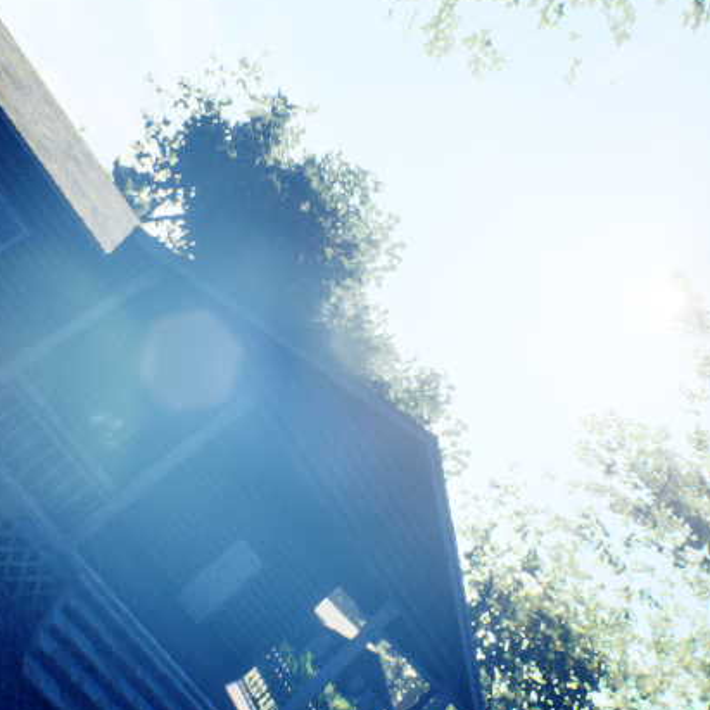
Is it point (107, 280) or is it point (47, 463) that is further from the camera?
point (107, 280)

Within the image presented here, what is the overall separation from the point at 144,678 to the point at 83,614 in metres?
1.40

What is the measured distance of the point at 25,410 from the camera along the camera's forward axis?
11481 mm

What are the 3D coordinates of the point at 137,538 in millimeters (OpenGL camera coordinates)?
(-5321, -4425, -12906)

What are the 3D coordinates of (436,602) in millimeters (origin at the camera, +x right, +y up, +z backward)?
(1497, -4799, -11097)

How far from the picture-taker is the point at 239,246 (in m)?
45.1

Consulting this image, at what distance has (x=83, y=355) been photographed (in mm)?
12011

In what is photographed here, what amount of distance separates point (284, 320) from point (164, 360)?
3715cm

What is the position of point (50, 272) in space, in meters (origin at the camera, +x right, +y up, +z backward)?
(-6.80, 1.85, -11.56)

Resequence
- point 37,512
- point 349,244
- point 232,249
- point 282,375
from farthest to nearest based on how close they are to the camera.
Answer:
1. point 349,244
2. point 232,249
3. point 282,375
4. point 37,512

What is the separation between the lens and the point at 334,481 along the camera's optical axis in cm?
977

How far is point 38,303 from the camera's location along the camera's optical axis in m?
11.5

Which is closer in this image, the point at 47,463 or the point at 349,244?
the point at 47,463

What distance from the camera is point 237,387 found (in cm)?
911

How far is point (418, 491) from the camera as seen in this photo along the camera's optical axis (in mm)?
10705

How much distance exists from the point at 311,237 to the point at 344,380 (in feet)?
119

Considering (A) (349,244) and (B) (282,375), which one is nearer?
(B) (282,375)

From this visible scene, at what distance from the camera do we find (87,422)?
39.8 ft

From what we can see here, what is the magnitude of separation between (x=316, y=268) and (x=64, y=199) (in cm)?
3404

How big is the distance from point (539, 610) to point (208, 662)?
149 ft

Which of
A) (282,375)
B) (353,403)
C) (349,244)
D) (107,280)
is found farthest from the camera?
(349,244)

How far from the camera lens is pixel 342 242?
4632cm

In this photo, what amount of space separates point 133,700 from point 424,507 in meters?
5.81
